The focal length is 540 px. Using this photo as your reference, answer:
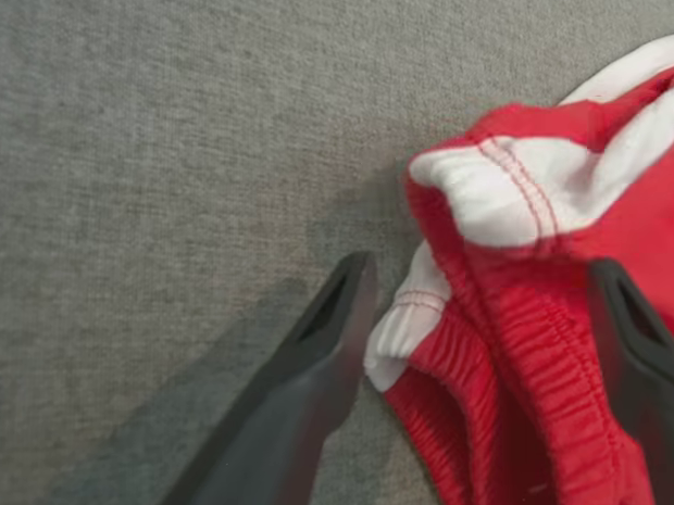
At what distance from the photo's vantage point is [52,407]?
0.294ft

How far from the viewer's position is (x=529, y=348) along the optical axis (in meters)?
0.104

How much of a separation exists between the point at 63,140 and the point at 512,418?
0.322 ft

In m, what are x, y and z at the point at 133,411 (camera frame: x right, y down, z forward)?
(-0.032, 0.026, 0.094)

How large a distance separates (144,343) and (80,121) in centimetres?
3.8

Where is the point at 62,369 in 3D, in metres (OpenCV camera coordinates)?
(-0.041, 0.018, 0.091)

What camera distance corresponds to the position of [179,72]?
10.7 centimetres

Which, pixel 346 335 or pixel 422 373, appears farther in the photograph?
pixel 422 373

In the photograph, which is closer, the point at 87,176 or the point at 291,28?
the point at 87,176

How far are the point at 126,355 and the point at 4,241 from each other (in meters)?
0.024

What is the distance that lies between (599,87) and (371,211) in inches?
4.38

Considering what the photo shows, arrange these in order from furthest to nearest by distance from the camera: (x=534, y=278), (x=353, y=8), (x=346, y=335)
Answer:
(x=353, y=8) → (x=534, y=278) → (x=346, y=335)

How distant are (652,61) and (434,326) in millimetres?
164

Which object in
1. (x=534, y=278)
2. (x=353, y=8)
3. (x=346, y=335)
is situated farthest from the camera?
(x=353, y=8)

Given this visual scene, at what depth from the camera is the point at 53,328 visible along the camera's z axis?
0.091 metres

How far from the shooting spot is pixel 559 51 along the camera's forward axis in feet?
0.565

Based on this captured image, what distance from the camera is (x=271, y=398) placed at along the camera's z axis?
0.077 metres

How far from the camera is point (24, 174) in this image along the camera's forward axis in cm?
9.3

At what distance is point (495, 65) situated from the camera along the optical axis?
0.502 feet

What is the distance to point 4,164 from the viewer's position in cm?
9.2

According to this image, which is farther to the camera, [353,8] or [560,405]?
[353,8]

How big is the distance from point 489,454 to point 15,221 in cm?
9.4

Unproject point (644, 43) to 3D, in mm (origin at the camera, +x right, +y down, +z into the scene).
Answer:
(132, -92, 206)
